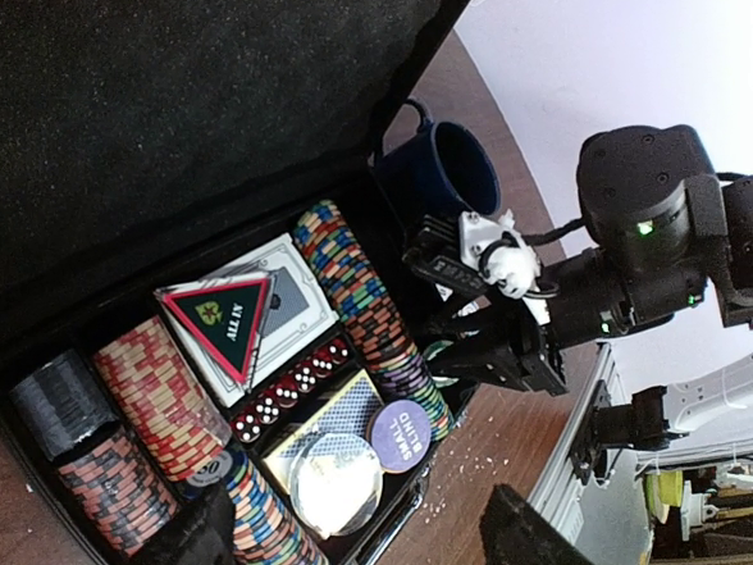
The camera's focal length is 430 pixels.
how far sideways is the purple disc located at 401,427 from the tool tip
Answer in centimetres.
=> right by 2.7
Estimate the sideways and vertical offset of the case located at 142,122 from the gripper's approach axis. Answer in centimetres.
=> left by 8.4 and up by 8.4
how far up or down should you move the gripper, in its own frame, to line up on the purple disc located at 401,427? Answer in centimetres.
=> down by 10.4
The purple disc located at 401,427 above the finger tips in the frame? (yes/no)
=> yes
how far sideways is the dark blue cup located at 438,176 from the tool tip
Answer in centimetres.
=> right by 5.6
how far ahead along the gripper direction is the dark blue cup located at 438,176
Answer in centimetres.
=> 23.8
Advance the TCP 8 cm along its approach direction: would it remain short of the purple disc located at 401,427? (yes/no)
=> yes
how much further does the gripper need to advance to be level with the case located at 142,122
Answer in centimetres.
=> 9.4
